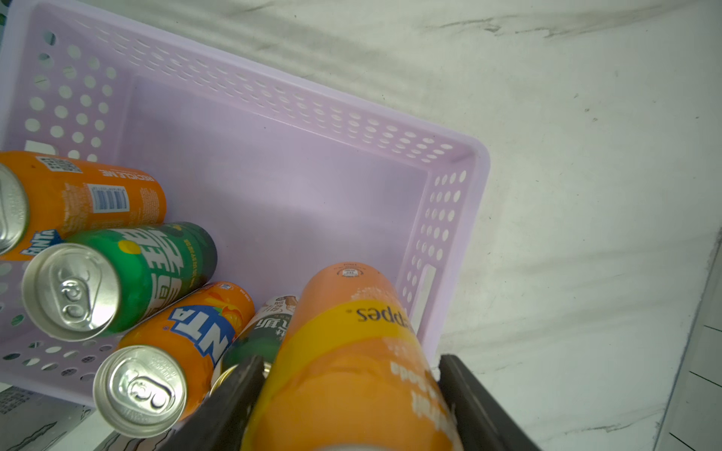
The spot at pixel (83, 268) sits 0.15 m from the camera.
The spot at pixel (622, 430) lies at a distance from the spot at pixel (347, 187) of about 0.41 m.
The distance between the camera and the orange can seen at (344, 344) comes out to 0.08 m.
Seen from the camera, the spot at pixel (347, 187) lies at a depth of 0.26 m.
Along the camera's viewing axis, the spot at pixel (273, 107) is 0.22 m out.
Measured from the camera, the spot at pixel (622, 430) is 0.29 m away.
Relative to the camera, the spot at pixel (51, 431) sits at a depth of 0.20 m.
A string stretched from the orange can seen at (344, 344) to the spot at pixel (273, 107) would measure 0.21 m.
